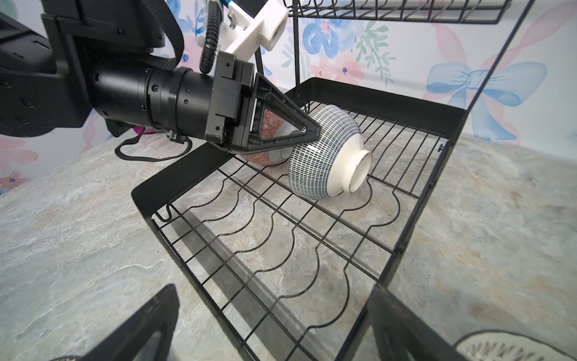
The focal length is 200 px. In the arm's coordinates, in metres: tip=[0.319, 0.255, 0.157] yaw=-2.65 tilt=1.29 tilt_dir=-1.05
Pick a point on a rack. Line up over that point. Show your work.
Rack: pixel (285, 260)
Going straight down, the gripper lands at: (292, 356)
Gap right in the image: about -0.004 m
Gap up in the image: about 0.086 m
Image right, in the arm's axes = (cos(yaw), sin(yaw)) = (cos(-2.65), sin(-2.65)) = (-0.882, -0.472)
Image up, in the arm's axes = (-sin(yaw), cos(yaw)) = (0.472, -0.882)
Move = gap right * image right + gap up * image up = -0.004 * (-0.882, -0.472) + 0.086 * (0.472, -0.882) = (0.044, -0.074) m
New position = tip + move = (0.319, 0.255) + (0.044, -0.074) = (0.363, 0.181) m
Length of the move = sqrt(0.044^2 + (-0.074)^2) = 0.086 m
Lined up before the move (within 0.02 m)? 0.086 >= 0.02, so no
